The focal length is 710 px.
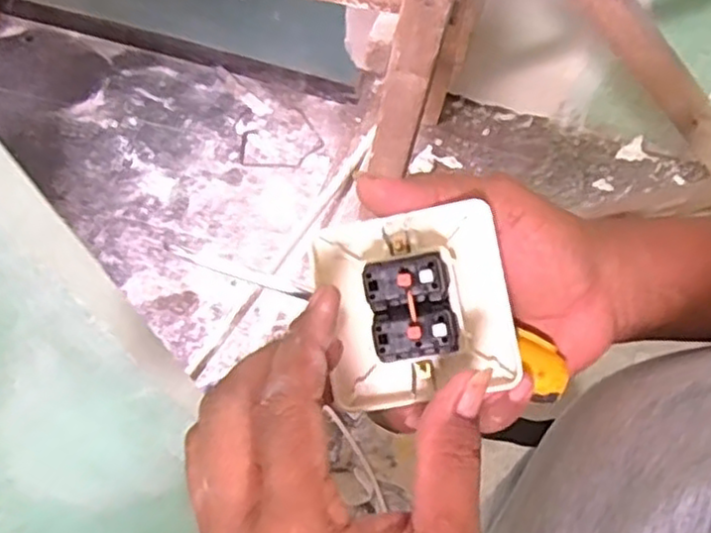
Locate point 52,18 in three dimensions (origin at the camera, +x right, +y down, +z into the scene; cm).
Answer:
(-82.7, -67.8, 192.9)

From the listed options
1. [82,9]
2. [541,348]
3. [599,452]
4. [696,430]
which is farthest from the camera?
[82,9]

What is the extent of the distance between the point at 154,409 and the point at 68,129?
1.310 m

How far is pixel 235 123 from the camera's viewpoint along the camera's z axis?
1803mm

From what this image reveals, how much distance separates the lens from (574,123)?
160.1 centimetres

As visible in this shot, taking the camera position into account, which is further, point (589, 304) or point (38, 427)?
point (38, 427)

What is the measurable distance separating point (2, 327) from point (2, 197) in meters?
0.090

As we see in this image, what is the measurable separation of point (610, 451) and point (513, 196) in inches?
4.47

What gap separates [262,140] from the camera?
1.784 metres

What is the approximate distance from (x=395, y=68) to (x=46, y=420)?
0.580m

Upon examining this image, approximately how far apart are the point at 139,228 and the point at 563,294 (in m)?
1.508

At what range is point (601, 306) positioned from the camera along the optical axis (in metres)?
0.334

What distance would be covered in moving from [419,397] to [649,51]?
1.816 ft

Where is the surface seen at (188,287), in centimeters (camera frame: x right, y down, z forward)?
(-38.7, 4.9, 164.1)

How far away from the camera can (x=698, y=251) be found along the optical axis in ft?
1.125

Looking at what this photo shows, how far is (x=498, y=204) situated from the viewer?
0.307m

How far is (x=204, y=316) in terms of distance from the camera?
1606mm

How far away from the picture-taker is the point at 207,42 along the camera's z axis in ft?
5.809

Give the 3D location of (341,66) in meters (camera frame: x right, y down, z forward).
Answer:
(-0.033, -0.486, 1.715)

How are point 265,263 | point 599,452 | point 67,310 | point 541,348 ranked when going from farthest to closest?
1. point 265,263
2. point 67,310
3. point 541,348
4. point 599,452

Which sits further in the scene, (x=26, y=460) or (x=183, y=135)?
(x=183, y=135)

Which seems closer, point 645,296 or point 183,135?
point 645,296

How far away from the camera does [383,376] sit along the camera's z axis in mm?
308
